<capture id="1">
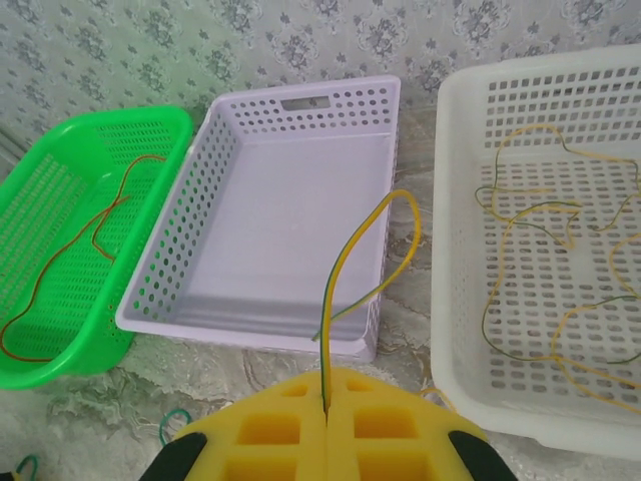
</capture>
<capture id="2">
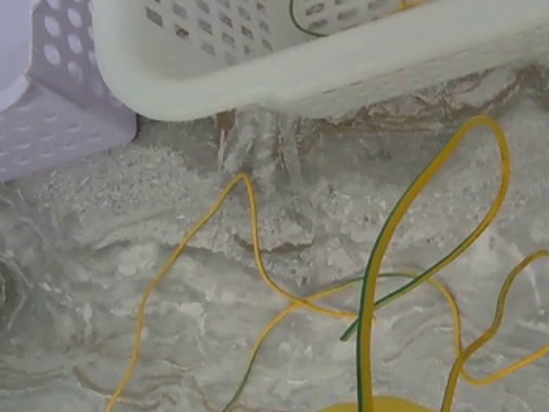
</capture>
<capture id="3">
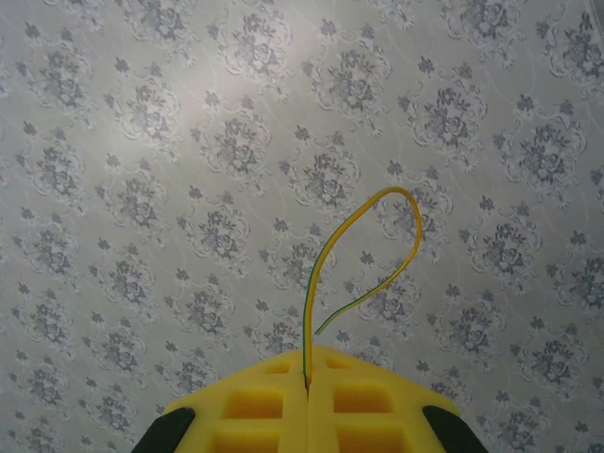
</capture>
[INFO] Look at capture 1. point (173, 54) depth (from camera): 21.6 in
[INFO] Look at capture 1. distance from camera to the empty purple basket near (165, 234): 17.5 in
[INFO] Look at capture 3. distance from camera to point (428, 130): 12.3 in
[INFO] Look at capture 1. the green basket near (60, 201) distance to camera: 22.9 in
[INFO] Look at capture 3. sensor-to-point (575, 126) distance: 11.8 in
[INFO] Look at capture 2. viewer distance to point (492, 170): 10.0 in
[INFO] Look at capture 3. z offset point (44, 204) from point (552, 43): 3.3 in
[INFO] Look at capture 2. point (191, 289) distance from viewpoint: 11.8 in
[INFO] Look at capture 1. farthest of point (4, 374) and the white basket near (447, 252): Point (4, 374)
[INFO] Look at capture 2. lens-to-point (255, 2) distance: 11.6 in
